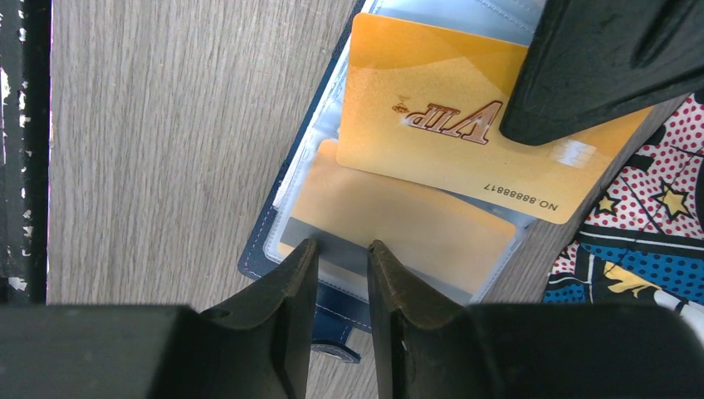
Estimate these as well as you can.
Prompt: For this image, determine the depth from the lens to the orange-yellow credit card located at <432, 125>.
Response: Close to 120 millimeters.

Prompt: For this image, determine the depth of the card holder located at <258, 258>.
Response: Close to 164 millimeters.

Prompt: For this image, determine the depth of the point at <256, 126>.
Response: Close to 145 millimeters.

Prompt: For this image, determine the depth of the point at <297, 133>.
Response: Close to 143 millimeters.

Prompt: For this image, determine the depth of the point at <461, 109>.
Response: Close to 115 millimeters.

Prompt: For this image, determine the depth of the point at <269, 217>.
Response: Close to 157 millimeters.

